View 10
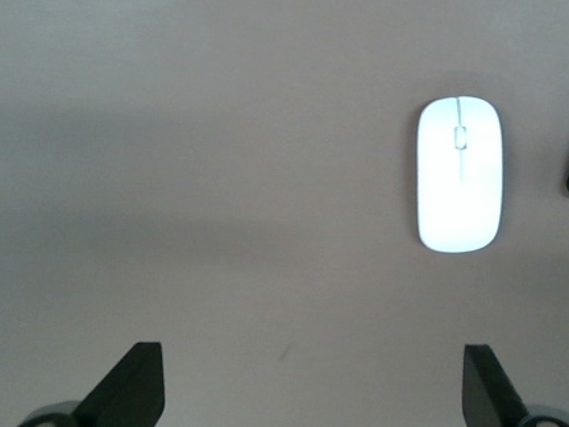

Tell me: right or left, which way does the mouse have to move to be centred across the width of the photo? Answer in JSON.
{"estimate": "left"}
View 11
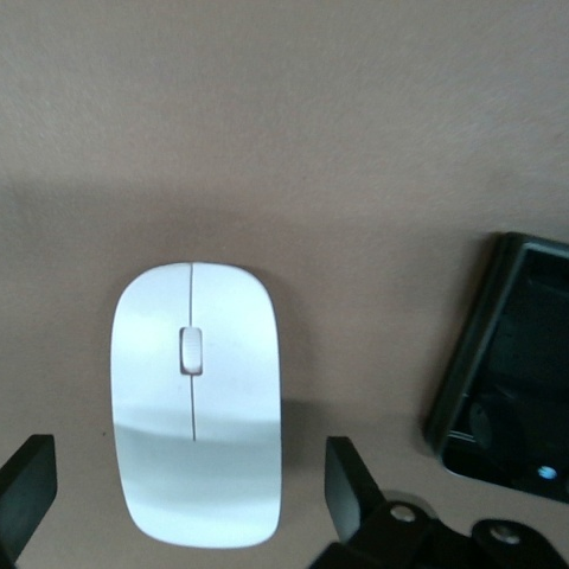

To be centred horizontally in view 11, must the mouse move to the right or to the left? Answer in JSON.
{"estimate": "right"}
